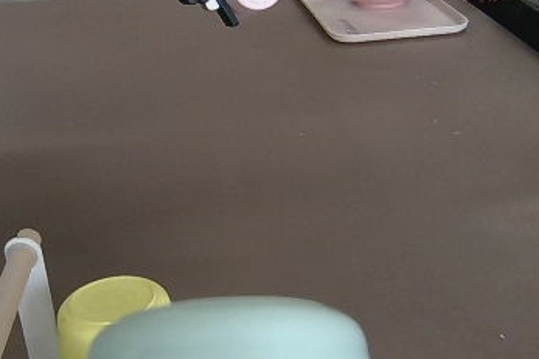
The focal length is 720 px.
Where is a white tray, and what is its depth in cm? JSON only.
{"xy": [421, 16], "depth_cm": 117.2}
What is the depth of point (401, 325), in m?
0.561
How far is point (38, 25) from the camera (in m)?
1.286
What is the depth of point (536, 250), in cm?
63.0
